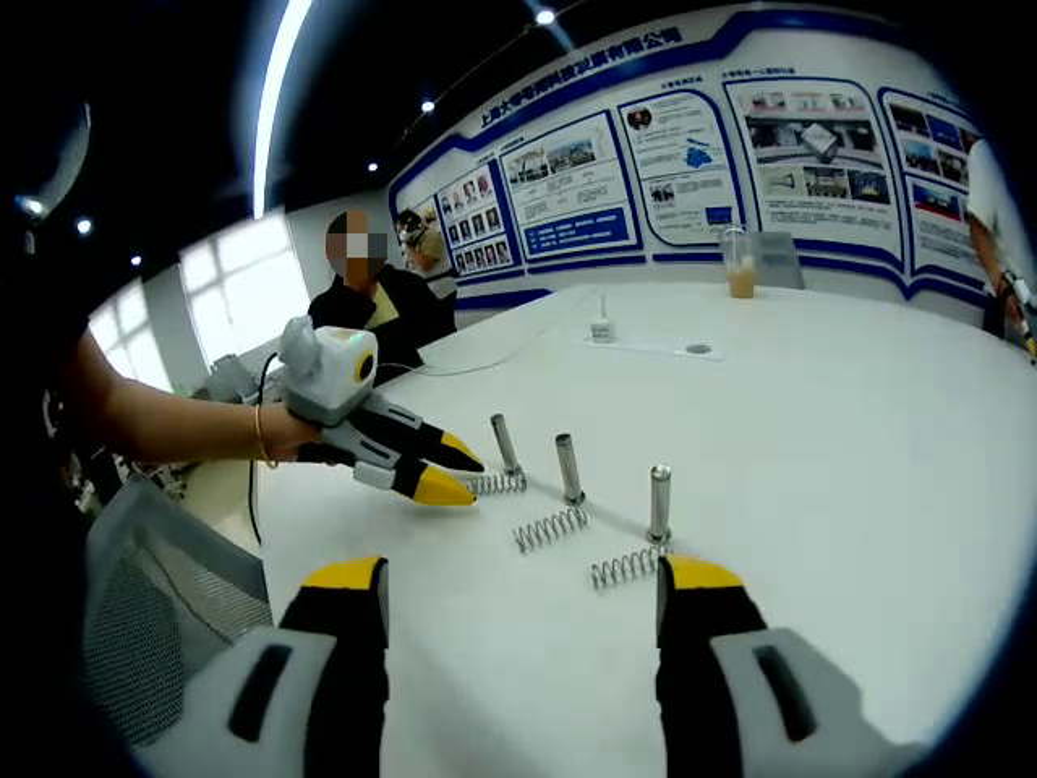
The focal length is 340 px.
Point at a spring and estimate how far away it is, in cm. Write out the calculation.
Pixel: (556, 525)
Opposite edges: (517, 542), (585, 515)
Size in pixels = √((585 − 517)² + (542 − 515)²) = 73 px
Real size ≈ 5.3 cm
Distance = focal length × real size ÷ size in pixels = 340 × 5.3 ÷ 73 = 24.7 cm
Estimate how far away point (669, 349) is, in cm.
49.0
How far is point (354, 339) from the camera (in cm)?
23.4
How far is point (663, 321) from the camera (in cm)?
62.0
